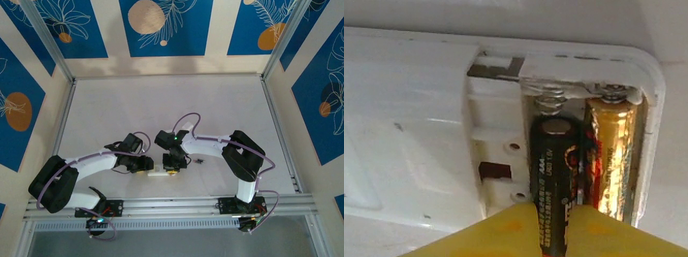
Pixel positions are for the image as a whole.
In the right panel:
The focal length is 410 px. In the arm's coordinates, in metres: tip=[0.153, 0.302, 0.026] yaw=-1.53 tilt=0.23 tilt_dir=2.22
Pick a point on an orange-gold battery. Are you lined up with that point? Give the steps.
Orange-gold battery: pixel (613, 153)
Going straight down, the gripper lands at: (567, 179)
Gap right in the image ≈ 0.011 m
Gap up in the image ≈ 0.026 m
Image right, in the arm's axes = (cos(yaw), sin(yaw)) = (cos(-1.53), sin(-1.53)) = (0.041, -0.999)
Image up, in the arm's axes = (-sin(yaw), cos(yaw)) = (0.999, 0.041)
Move = gap right × image right + gap up × image up = 0.011 × (0.041, -0.999) + 0.026 × (0.999, 0.041) = (0.026, -0.010) m
Target = tip + move = (0.153, 0.302) + (0.026, -0.010) = (0.179, 0.292) m
Length of the move = √(0.026² + (-0.010)²) = 0.028 m
Lined up (within 0.02 m)? 0.028 ≥ 0.02, so no
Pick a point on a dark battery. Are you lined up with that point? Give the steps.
Dark battery: pixel (555, 163)
Going straight down, the gripper lands at: (567, 179)
Gap right in the image ≈ 0.000 m
Gap up in the image ≈ 0.022 m
Image right, in the arm's axes = (cos(yaw), sin(yaw)) = (cos(-1.53), sin(-1.53)) = (0.041, -0.999)
Image up, in the arm's axes = (-sin(yaw), cos(yaw)) = (0.999, 0.041)
Move = gap right × image right + gap up × image up = 0.000 × (0.041, -0.999) + 0.022 × (0.999, 0.041) = (0.022, 0.001) m
Target = tip + move = (0.153, 0.302) + (0.022, 0.001) = (0.175, 0.303) m
Length of the move = √(0.022² + 0.001²) = 0.022 m
Lined up (within 0.02 m)? 0.022 ≥ 0.02, so no
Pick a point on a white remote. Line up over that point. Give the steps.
White remote: pixel (356, 132)
Going straight down, the gripper lands at: (567, 179)
Gap right in the image ≈ -0.041 m
Gap up in the image ≈ 0.025 m
Image right, in the arm's axes = (cos(yaw), sin(yaw)) = (cos(-1.53), sin(-1.53)) = (0.041, -0.999)
Image up, in the arm's axes = (-sin(yaw), cos(yaw)) = (0.999, 0.041)
Move = gap right × image right + gap up × image up = -0.041 × (0.041, -0.999) + 0.025 × (0.999, 0.041) = (0.023, 0.042) m
Target = tip + move = (0.153, 0.302) + (0.023, 0.042) = (0.176, 0.344) m
Length of the move = √(0.023² + 0.042²) = 0.048 m
Lined up before moving (within 0.02 m)? 0.048 ≥ 0.02, so no
